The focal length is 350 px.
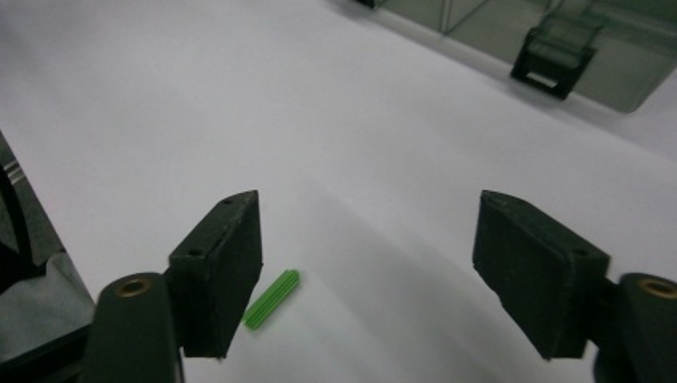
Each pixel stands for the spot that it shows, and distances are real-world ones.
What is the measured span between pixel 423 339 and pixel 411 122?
9.4 centimetres

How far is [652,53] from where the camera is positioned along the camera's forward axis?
0.412 ft

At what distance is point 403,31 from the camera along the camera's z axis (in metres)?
0.20

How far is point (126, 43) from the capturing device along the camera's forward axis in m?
0.22

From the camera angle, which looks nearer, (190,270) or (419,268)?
(190,270)

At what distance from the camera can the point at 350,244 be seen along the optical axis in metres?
0.13

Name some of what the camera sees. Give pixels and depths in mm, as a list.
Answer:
- small green ribbed plastic peg (272, 297): 123 mm

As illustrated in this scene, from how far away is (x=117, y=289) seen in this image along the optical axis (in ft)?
0.20

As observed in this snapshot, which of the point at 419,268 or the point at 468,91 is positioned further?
the point at 468,91

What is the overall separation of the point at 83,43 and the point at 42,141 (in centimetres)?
8.5

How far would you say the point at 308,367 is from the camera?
0.11 meters

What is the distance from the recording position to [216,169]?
0.16 m

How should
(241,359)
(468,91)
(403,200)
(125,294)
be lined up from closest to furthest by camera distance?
1. (125,294)
2. (241,359)
3. (403,200)
4. (468,91)

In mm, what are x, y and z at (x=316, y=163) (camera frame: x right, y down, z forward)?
(-9, -12, 156)

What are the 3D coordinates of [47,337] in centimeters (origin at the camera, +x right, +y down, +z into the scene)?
(-17.7, 8.9, 21.0)

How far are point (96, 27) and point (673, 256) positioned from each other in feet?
1.10

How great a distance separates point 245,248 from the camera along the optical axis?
81mm

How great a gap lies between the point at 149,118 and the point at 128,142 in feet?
0.06
